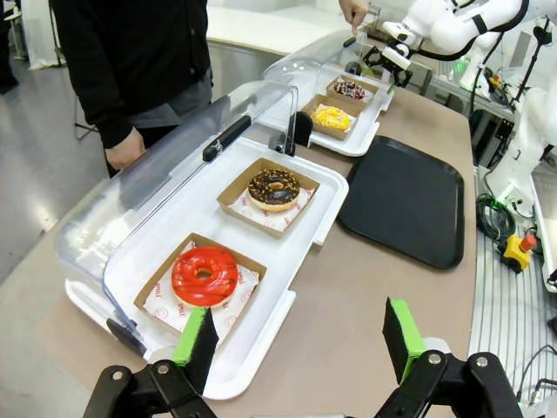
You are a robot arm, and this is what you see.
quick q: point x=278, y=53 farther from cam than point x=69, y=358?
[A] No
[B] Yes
[B]
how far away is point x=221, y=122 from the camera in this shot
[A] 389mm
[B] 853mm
[A]
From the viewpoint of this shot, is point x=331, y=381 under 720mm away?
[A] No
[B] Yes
[B]
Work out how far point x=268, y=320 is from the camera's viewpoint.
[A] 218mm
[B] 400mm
[B]
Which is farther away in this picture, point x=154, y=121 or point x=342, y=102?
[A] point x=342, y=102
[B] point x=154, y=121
[A]
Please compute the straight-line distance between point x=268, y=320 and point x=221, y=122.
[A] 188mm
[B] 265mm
[B]
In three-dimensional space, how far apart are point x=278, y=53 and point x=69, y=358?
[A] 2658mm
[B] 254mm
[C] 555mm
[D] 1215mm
[D]
